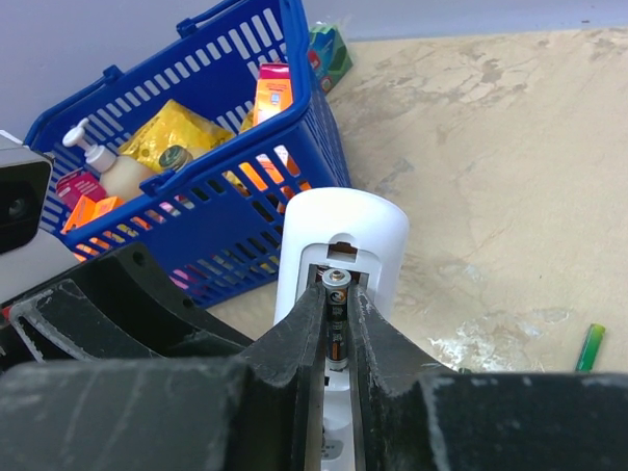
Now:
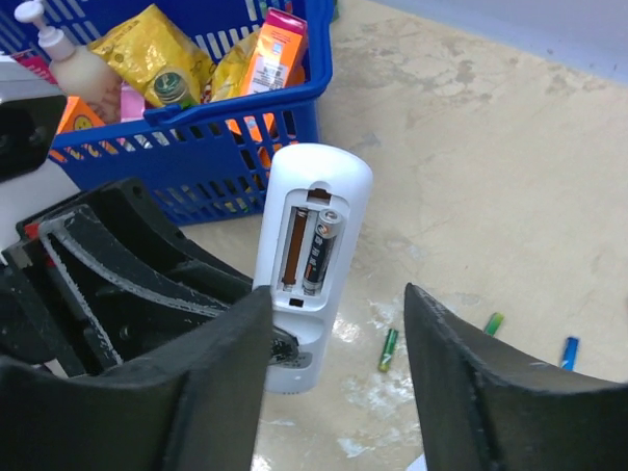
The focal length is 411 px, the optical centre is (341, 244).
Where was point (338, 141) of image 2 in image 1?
[369, 177]
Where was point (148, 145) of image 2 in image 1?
[161, 219]
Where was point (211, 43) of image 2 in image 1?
[232, 120]
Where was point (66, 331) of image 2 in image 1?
moved
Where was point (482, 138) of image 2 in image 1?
[526, 130]
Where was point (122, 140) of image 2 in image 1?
[136, 220]
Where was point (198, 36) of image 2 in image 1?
[219, 118]
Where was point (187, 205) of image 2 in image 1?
[225, 275]
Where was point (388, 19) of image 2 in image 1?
[400, 50]
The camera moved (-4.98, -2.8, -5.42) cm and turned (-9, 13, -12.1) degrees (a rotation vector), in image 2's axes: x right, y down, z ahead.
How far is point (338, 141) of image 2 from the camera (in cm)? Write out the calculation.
Match in image 1: (369, 177)
Lens distortion: small
Without the rotation = (369, 177) rotated by (9, -13, 12.1) degrees = (296, 106)
Disparity in x = 296 - 338 = -42 px
Pixels from centre = 296 - 341 = -45 px
Depth = (focal length * move right - pixels from centre * move ahead) / disparity = (411 * (-4.98) - (-45) * (-5.42)) / (-42) = (-2046.78 - 243.9) / (-42) = -2290.68 / (-42) = 54.5 cm
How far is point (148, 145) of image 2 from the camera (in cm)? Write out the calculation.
Match in image 1: (161, 219)
Lens distortion: small
Without the rotation = (161, 219) rotated by (9, -13, 12.1) degrees = (46, 90)
Disparity in x = 46 - 148 = -102 px
Pixels from centre = 46 - 341 = -295 px
Depth = (focal length * move right - pixels from centre * move ahead) / disparity = (411 * (-4.98) - (-295) * (-5.42)) / (-102) = (-2046.78 - 1598.9) / (-102) = -3645.68 / (-102) = 35.7 cm
